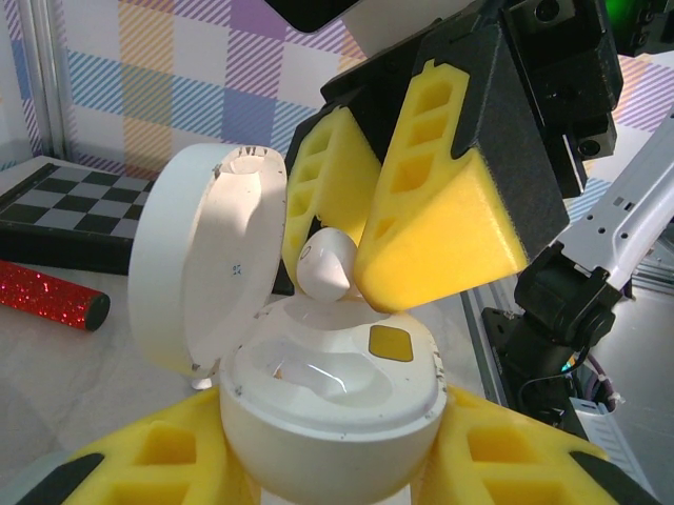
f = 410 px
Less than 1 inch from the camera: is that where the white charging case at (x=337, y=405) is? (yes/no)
No.
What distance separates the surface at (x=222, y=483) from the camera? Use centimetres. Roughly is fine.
6 centimetres.
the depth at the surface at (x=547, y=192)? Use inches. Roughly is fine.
4 inches.
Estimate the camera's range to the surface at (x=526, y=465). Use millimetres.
63 millimetres.
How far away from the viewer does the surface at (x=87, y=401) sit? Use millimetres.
335 millimetres.
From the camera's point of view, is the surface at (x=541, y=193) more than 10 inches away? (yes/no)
No.
